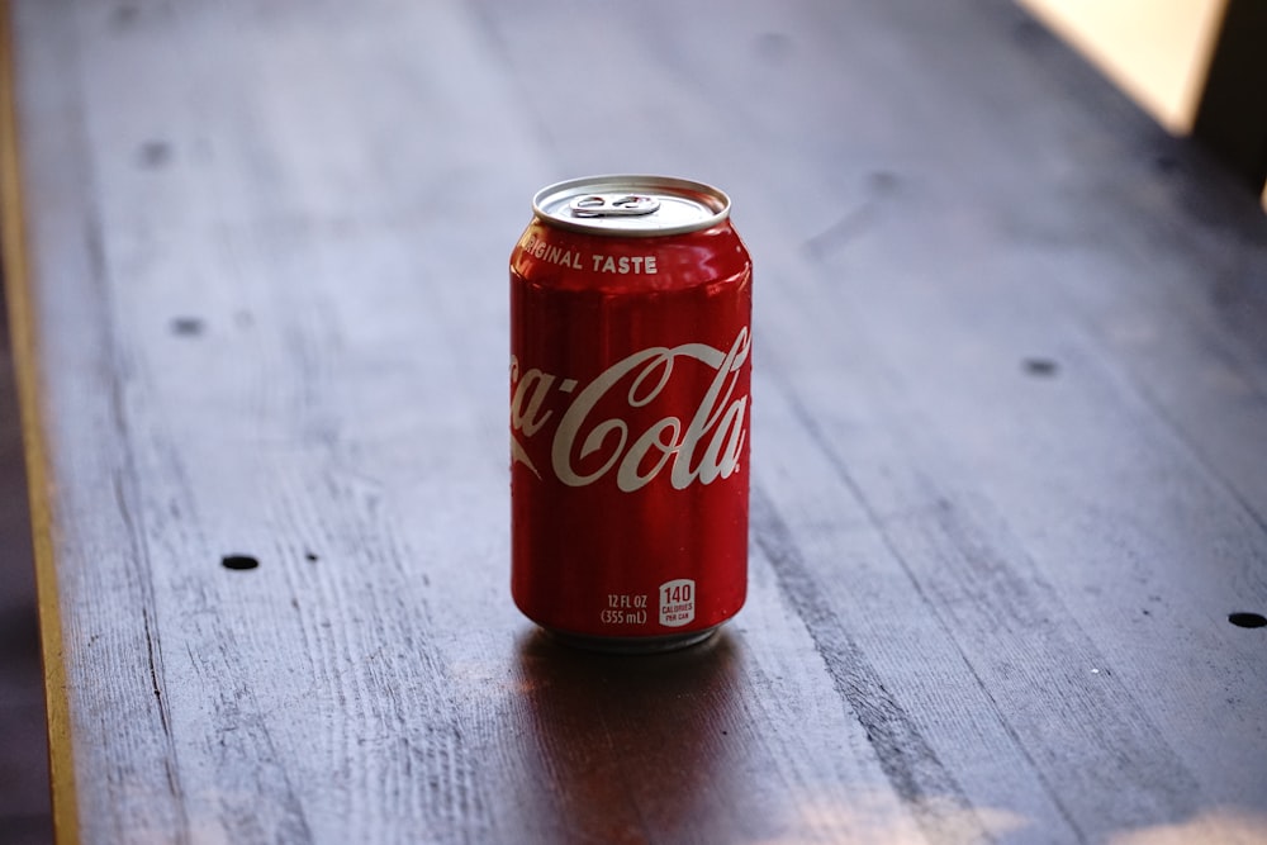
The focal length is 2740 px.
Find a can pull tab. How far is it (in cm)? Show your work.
Position in the image: (613, 205)
Endpoints: (569, 207), (659, 204)
Apparent size = √((659 - 569)² + (207 - 204)²) = 90 px
True size ≈ 2.5 cm
Distance from the camera = focal length · true size / apparent size = 2740 · 2.5 / 90 = 76.1 cm
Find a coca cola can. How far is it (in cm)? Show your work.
Position in the image: (629, 412)
Endpoints: (629, 176), (629, 648)
Apparent size = 648 - 176 = 472 px
True size ≈ 12.8 cm
Distance from the camera = focal length · true size / apparent size = 2740 · 12.8 / 472 = 74.3 cm
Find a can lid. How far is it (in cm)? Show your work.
Position in the image: (631, 205)
Endpoints: (532, 203), (727, 208)
Apparent size = √((727 - 532)² + (208 - 203)²) = 195 px
True size ≈ 5.4 cm
Distance from the camera = focal length · true size / apparent size = 2740 · 5.4 / 195 = 75.9 cm
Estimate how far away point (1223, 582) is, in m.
0.825
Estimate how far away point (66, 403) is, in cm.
94.6
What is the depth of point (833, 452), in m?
0.913
